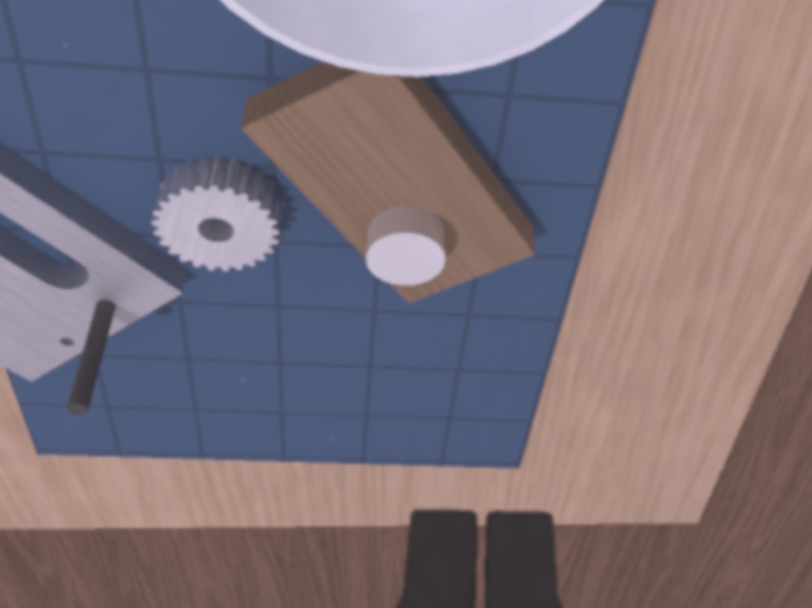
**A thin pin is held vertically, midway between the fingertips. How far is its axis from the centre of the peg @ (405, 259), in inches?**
7

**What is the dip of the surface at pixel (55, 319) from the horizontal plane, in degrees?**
0

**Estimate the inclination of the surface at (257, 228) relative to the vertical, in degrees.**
90

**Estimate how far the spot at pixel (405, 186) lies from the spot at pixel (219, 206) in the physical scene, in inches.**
3

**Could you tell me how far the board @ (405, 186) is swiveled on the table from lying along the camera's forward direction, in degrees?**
32

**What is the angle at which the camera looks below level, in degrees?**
39

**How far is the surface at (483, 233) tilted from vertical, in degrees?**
90

